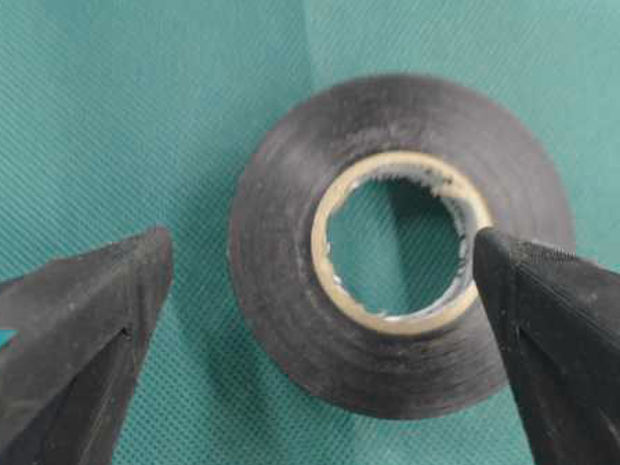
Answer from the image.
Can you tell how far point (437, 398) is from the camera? 0.173 meters.
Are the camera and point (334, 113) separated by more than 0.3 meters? No.
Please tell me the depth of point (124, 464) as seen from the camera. 0.186 meters.
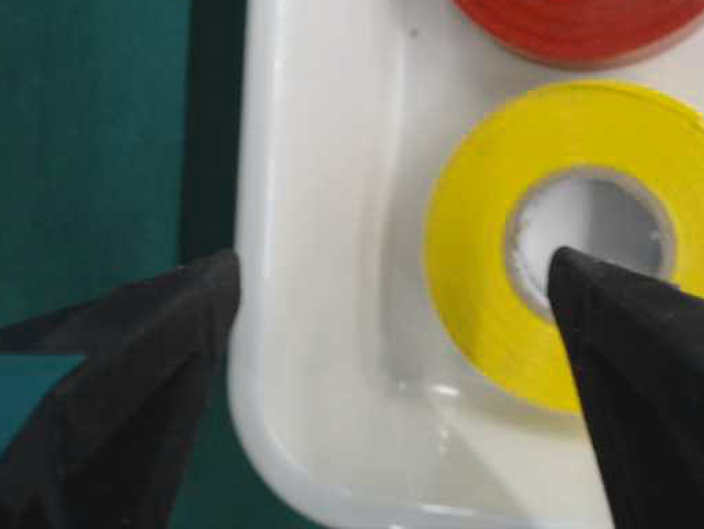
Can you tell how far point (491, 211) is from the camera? 0.192 meters.
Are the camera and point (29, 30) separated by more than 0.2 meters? Yes.
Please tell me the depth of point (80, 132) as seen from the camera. 0.241 meters.
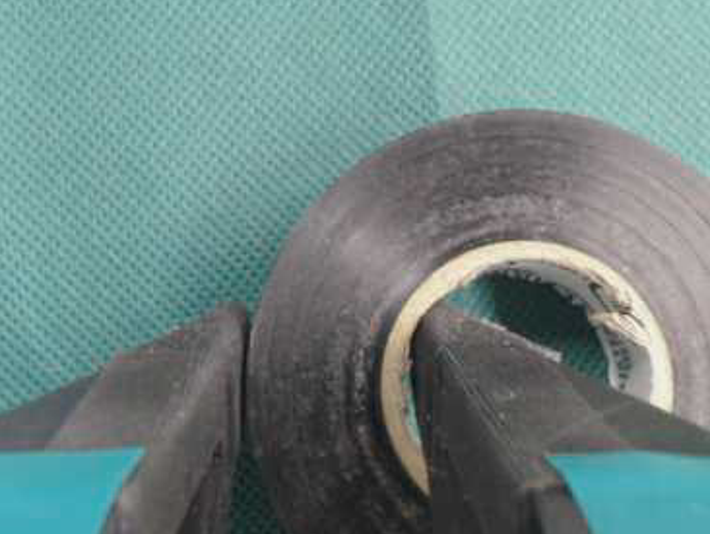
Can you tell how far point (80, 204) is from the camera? 0.164 meters.
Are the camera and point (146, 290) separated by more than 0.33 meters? No.
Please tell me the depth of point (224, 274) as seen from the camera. 0.165 meters.
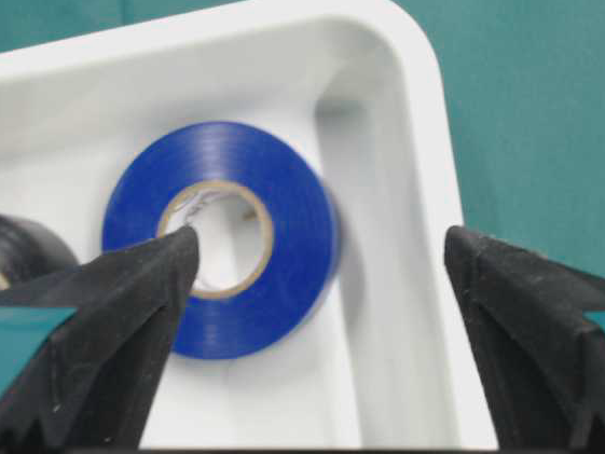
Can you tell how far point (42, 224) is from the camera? 0.244 meters.
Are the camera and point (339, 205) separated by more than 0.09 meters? Yes.
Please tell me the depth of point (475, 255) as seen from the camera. 0.141 meters.
